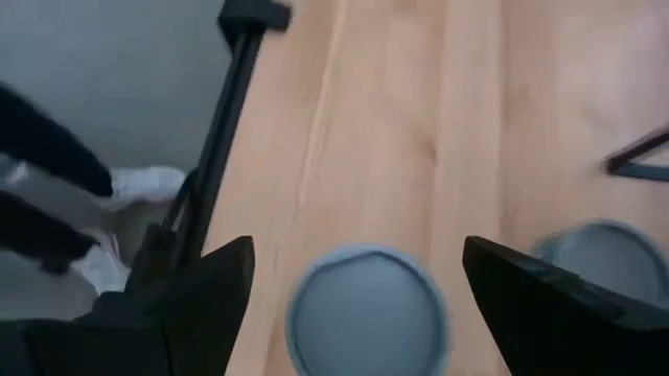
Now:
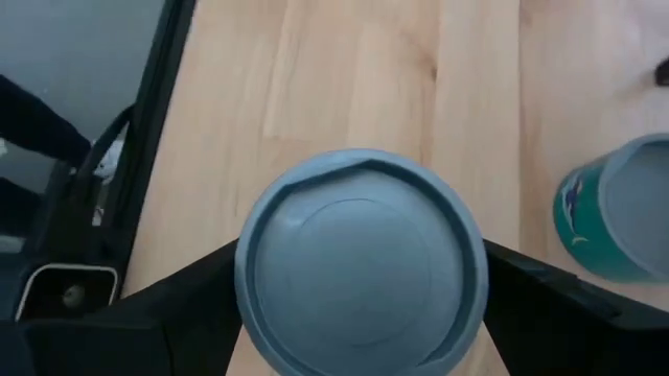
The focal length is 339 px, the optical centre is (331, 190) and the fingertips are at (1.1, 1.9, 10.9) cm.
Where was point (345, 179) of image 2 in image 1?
[359, 261]
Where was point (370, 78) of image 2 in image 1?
[384, 158]
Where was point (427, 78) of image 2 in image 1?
[428, 160]
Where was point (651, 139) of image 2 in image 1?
[597, 224]
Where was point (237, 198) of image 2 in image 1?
[277, 255]
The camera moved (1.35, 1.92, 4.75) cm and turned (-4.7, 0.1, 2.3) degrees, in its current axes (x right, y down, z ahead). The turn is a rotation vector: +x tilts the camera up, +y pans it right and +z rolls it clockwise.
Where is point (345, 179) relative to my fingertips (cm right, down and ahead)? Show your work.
Match in image 1: (359, 261)
Lens distortion: small
Without the rotation = (359, 261) rotated by (4.7, -0.1, -2.3) degrees = (360, 231)
Disparity in y = 231 - 179 = 52 px
Pixels from centre = 231 - 190 = 41 px
Depth = (focal length × move down - pixels from centre × move ahead) / disparity = (339 × 1.92 - 41 × 4.75) / 52 = (650.88 - 194.75) / 52 = 456.13 / 52 = 8.8 cm
Right of the camera = (x - centre x) × depth / focal length = (345 - 331) × 8.8 / 339 = 0.4 cm
Down from the camera = (y - centre y) × depth / focal length = (179 - 190) × 8.8 / 339 = -0.3 cm
Offset = (right, down, depth) - fingertips = (0.4, -0.3, 8.8) - (1.1, 1.9, 10.9) = (-0.7, -2.2, -2.1) cm
Would the fingertips close on that exact spot? no
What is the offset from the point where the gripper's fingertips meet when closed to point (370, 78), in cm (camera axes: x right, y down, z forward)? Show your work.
Match in image 1: (384, 158)
Lens distortion: small
Without the rotation = (384, 158) rotated by (4.7, -0.1, -2.3) degrees = (382, 128)
Disparity in y = 128 - 78 = 50 px
Pixels from centre = 128 - 190 = -62 px
Depth = (focal length × move down - pixels from centre × move ahead) / disparity = (339 × 1.92 - (-62) × 4.75) / 50 = (650.88 - (-294.5)) / 50 = 945.38 / 50 = 18.9 cm
Right of the camera = (x - centre x) × depth / focal length = (370 - 331) × 18.9 / 339 = 2.2 cm
Down from the camera = (y - centre y) × depth / focal length = (78 - 190) × 18.9 / 339 = -6.2 cm
Offset = (right, down, depth) - fingertips = (2.2, -6.2, 18.9) - (1.1, 1.9, 10.9) = (1.1, -8.1, 8.0) cm
Would the fingertips close on that exact spot? no
